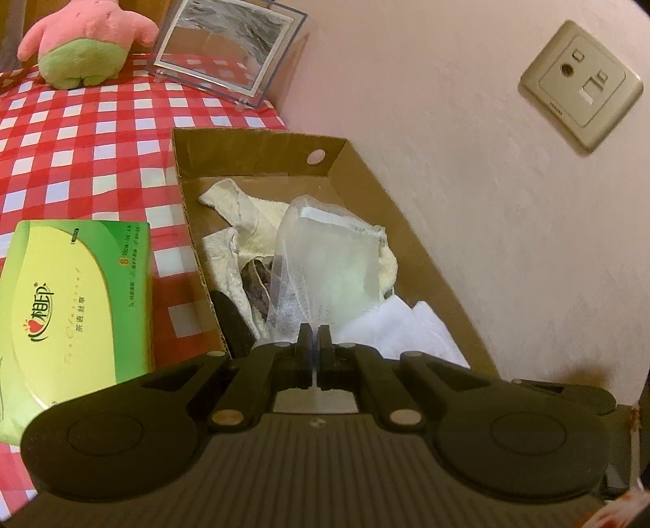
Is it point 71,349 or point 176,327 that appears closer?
point 71,349

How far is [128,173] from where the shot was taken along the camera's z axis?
0.865 feet

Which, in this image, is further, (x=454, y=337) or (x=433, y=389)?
(x=454, y=337)

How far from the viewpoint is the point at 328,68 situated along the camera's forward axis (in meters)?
0.36

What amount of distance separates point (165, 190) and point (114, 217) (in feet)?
0.20

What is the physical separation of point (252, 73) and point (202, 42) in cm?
10.3

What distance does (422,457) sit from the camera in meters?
0.05

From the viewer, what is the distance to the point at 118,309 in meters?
0.12

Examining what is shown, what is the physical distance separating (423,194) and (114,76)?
485 mm

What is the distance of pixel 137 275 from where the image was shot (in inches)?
5.37

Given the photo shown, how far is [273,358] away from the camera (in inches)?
3.63

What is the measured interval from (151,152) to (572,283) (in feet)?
1.40

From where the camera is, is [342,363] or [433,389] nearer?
[433,389]

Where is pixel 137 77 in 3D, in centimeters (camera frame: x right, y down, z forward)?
(-28.9, -29.0, 36.4)

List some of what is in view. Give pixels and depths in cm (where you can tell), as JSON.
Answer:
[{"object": "cream towel", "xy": [248, 215], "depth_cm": 26.0}, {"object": "open cardboard box", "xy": [260, 156], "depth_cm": 31.4}, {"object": "white cloth", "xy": [406, 325]}, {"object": "wall socket", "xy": [581, 87]}, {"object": "sheer mesh bag", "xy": [325, 264]}, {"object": "pink star plush", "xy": [81, 45]}]

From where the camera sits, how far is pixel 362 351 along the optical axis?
0.10 metres

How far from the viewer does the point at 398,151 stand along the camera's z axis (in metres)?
0.30

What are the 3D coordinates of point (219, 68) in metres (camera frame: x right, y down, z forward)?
(-0.149, -0.289, 0.384)
